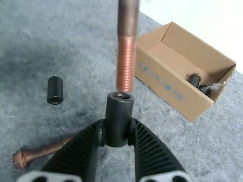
1. What distance is there between the black sleeve at [118, 114] and the spare sleeve at [55, 90]?
Roughly 125 millimetres.
2. the spare bolt at [42, 153] or the black sleeve at [118, 114] nearer to camera
I'd say the black sleeve.
3. The spare sleeve at [55, 90] closer than 120 millimetres to the lens?
no
